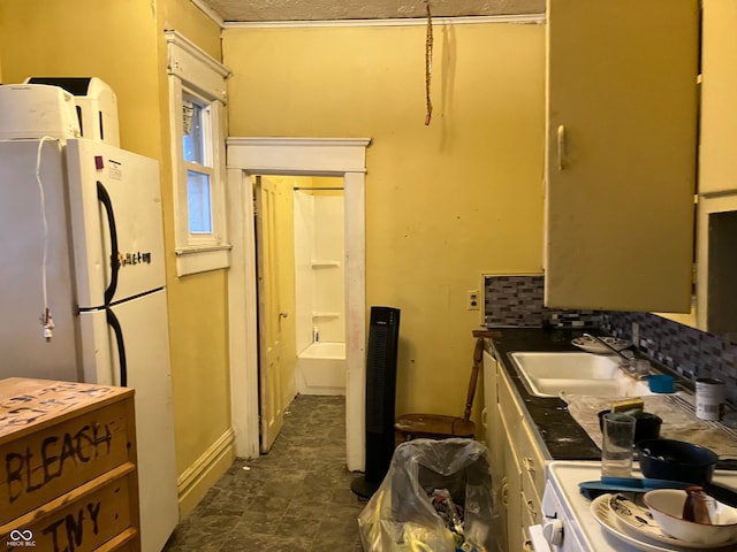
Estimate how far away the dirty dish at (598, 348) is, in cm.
266.2
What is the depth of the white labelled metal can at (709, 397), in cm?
161.1
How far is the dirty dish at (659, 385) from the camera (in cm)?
189.1
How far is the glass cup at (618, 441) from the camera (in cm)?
126.9
